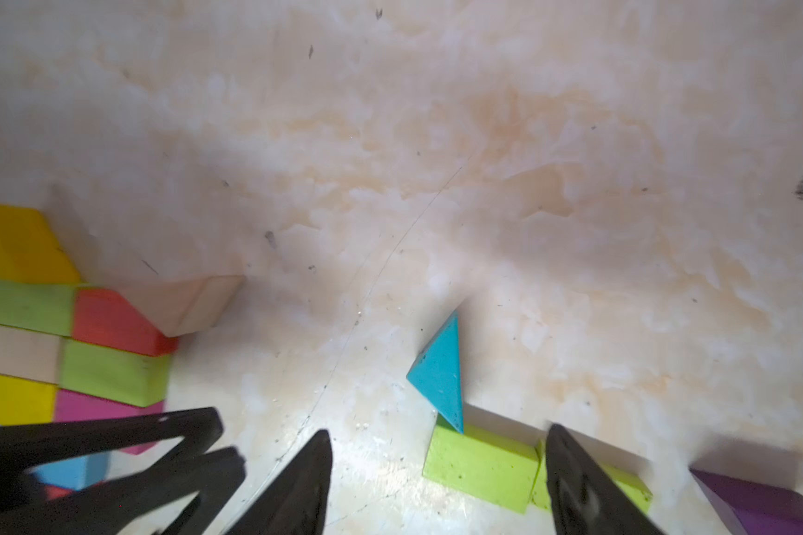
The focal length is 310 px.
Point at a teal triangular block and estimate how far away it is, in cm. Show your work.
Location: (443, 376)
Edges: (407, 374), (461, 371)
Size in pixels = √((461 - 407)² + (374 - 371)²) = 54 px
Real size ≈ 2.8 cm
Depth = focal length × real size / size in pixels = 310 × 2.8 / 54 = 16.1 cm
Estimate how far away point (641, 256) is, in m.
0.181
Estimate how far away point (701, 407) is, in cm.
17.8
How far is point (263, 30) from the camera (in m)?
0.199
